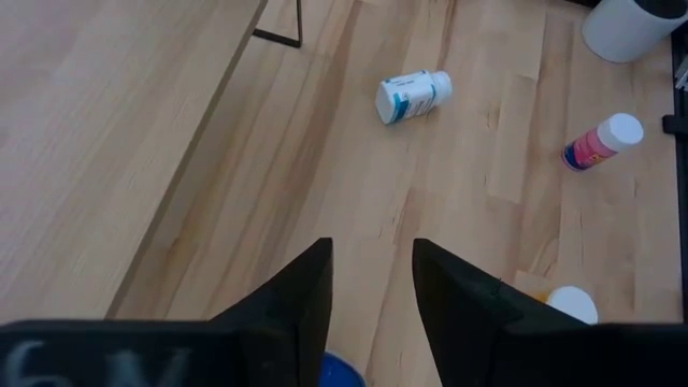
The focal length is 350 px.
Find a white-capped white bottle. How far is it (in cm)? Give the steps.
Location: (412, 92)
Edge pixels: (377, 104), (451, 83)
Span in the image = √((451 - 377)² + (104 - 83)²) = 77 px
Physical span ≈ 9.0 cm
Distance from the camera = focal length · physical span / span in the image = 350 · 9.0 / 77 = 40.9 cm
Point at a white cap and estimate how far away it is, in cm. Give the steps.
Location: (570, 300)
Edge pixels: (553, 291), (597, 313)
Span in the image = √((597 - 553)² + (313 - 291)²) = 49 px
Physical span ≈ 4.2 cm
Distance from the camera = focal length · physical span / span in the image = 350 · 4.2 / 49 = 30.0 cm
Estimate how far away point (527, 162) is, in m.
0.434
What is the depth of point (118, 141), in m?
0.243
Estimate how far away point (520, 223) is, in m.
0.408
